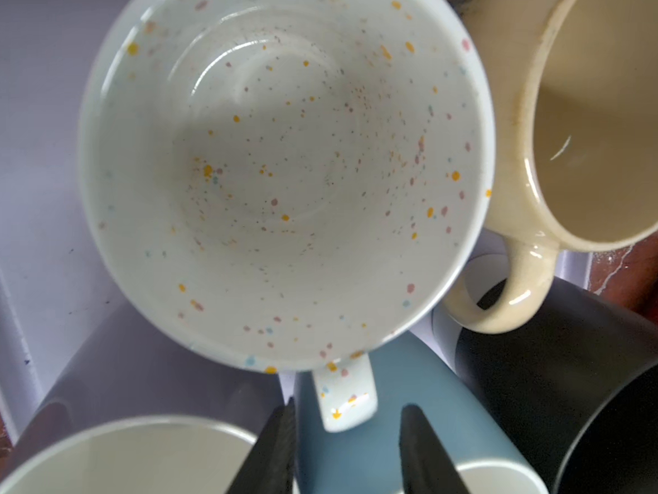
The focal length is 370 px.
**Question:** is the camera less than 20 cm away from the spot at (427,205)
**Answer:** Yes.

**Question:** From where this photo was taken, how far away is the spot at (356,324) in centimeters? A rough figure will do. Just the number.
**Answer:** 10

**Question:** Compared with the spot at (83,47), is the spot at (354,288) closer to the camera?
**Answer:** Yes.

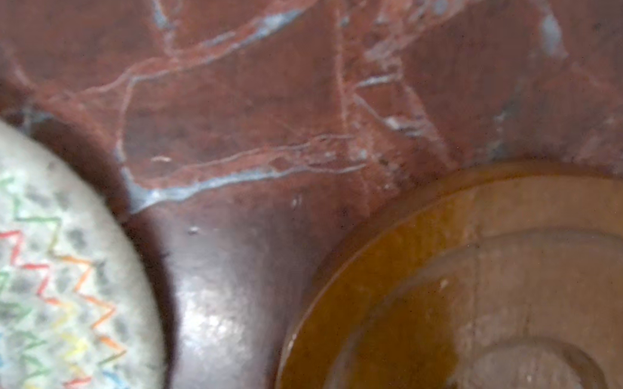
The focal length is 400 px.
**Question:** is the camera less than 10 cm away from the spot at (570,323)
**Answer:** Yes.

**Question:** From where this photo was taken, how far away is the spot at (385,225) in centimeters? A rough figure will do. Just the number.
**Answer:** 8

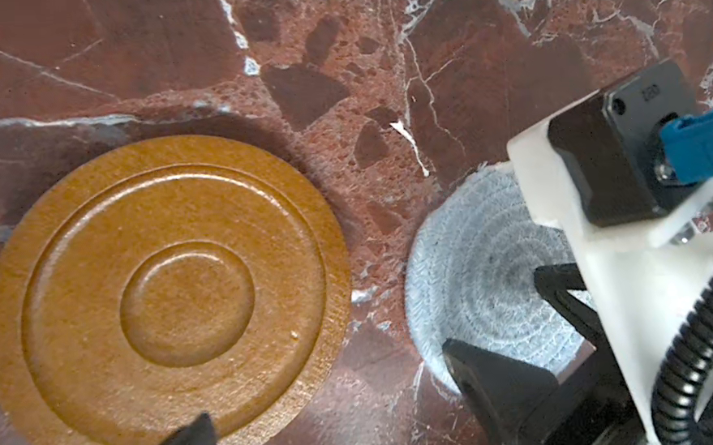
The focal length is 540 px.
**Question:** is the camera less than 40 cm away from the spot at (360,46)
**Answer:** Yes.

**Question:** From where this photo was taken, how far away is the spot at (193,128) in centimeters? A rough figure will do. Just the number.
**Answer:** 21

